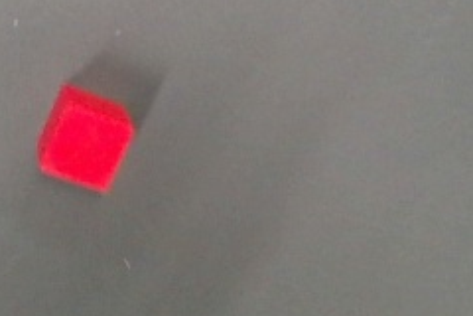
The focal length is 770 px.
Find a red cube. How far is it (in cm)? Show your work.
Position in the image: (87, 135)
Edge pixels: (70, 180), (101, 97)
Apparent span = √((101 − 70)² + (180 − 97)²) = 89 px
Real span ≈ 4.4 cm
Depth = focal length × real span / apparent span = 770 × 4.4 / 89 = 38.1 cm
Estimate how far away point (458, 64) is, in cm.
43.2
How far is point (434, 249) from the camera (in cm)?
46.3
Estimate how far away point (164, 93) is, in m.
0.403
